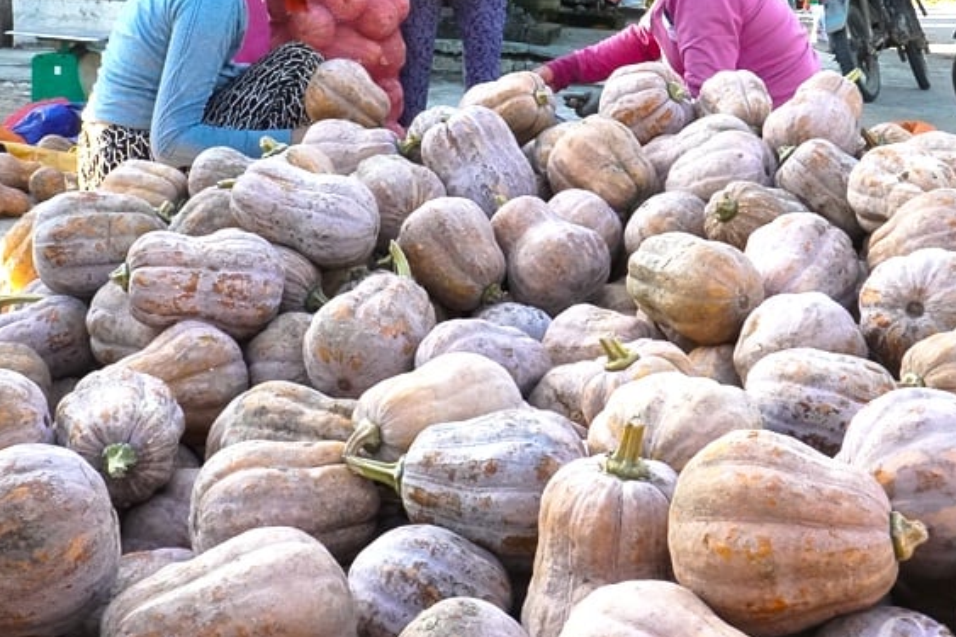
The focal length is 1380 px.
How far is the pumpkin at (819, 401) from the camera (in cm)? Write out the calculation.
Opposite edges: (744, 377), (894, 385)
Actual size ≈ 24.3 cm
Size in the image = √((894 - 744)² + (385 - 377)²) = 150 px
Distance from the camera = focal length · actual size / size in the image = 1380 · 24.3 / 150 = 223.6 cm
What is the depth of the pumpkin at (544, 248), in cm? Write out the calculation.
Opposite edges: (504, 255), (611, 255)
Actual size ≈ 23.4 cm
Size in the image = 611 - 504 = 107 px
Distance from the camera = focal length · actual size / size in the image = 1380 · 23.4 / 107 = 301.8 cm
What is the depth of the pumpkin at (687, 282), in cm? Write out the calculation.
Opposite edges: (625, 288), (764, 288)
Actual size ≈ 27.0 cm
Size in the image = 764 - 625 = 139 px
Distance from the camera = focal length · actual size / size in the image = 1380 · 27.0 / 139 = 268.1 cm
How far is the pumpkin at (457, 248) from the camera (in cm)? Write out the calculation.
Opposite edges: (427, 201), (480, 306)
Actual size ≈ 25.2 cm
Size in the image = √((480 - 427)² + (306 - 201)²) = 118 px
Distance from the camera = focal length · actual size / size in the image = 1380 · 25.2 / 118 = 294.7 cm
